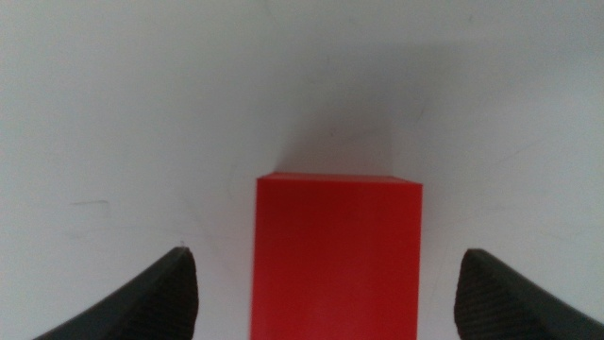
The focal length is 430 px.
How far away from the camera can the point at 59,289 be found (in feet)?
0.572

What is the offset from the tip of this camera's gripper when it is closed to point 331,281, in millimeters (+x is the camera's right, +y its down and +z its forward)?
(2, 1, 5)

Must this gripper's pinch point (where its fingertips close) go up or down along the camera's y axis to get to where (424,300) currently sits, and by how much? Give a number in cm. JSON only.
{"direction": "down", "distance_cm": 2.2}

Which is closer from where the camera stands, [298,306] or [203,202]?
[298,306]

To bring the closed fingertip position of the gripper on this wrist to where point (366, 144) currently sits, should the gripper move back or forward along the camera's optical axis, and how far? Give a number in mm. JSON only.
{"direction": "forward", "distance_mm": 51}

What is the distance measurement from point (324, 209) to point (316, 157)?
0.050 meters

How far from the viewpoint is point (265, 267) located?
4.87 inches

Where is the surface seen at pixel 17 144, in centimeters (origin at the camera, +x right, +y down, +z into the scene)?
(-11.3, -1.0, 17.0)

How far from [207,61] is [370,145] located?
0.236 ft

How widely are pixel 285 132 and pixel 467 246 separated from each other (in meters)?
0.087

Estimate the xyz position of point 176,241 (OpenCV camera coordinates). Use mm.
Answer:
(-51, 29, 174)

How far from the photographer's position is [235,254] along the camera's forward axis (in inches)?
6.88

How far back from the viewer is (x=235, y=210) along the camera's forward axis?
6.79 inches

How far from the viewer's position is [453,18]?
167 mm

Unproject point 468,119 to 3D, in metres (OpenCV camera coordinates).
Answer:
(0.066, -0.020, 0.170)

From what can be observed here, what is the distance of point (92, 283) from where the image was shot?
0.174 meters

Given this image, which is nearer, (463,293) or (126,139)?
(463,293)

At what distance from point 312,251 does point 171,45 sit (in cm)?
10.0

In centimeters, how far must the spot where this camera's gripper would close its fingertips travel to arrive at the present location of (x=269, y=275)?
1.7

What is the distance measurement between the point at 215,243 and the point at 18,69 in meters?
0.103

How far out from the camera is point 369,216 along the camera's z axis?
0.124m

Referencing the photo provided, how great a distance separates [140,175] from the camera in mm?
171

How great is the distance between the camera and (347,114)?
0.169m

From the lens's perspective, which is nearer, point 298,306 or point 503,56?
point 298,306

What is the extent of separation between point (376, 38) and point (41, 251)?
6.24 inches
